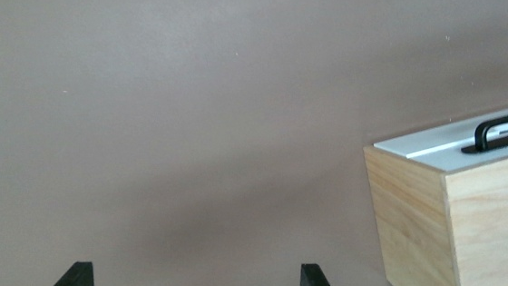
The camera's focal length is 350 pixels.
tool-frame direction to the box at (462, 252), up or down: down
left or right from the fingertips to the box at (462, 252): right
